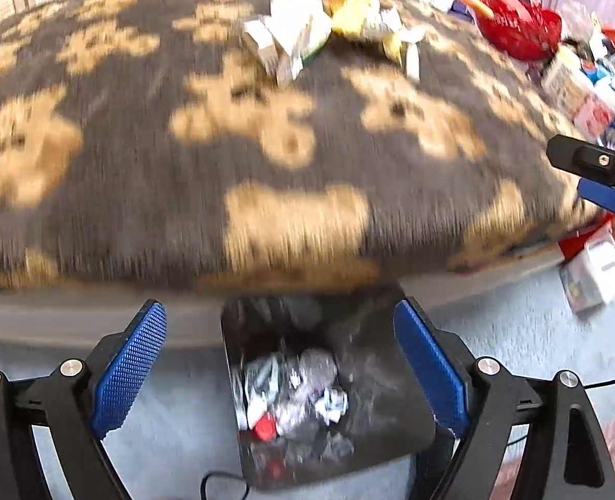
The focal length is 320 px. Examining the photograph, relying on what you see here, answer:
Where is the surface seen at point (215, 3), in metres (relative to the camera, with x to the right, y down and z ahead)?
(-0.109, -0.303, 0.293)

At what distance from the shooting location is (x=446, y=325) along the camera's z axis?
1.946 feet

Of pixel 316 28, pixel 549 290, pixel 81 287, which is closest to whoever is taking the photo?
pixel 81 287

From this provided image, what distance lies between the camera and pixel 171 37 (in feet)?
0.775

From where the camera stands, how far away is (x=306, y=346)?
0.456 metres

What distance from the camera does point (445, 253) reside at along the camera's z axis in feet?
0.756

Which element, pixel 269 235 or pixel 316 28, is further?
pixel 316 28

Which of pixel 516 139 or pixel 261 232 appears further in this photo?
pixel 516 139

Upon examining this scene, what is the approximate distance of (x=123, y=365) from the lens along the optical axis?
0.248ft

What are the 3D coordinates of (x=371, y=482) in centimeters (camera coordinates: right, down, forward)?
(11.6, 39.8, 42.4)

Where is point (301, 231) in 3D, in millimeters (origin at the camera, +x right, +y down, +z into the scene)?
(-3, -10, 167)

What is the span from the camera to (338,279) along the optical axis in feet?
0.730

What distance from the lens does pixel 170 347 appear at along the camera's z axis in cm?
46.8

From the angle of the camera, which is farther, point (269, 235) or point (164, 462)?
point (164, 462)

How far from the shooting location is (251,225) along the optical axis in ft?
0.524

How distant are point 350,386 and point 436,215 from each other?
32.7cm

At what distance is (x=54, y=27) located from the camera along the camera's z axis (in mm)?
232

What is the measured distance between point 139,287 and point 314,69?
220 mm

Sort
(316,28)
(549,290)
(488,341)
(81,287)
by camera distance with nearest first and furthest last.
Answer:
(81,287)
(316,28)
(488,341)
(549,290)

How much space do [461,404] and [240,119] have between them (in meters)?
0.196

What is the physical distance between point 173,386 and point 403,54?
1.847 ft

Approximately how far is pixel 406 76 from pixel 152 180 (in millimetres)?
253

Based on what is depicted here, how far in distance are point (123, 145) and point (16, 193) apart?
80 millimetres
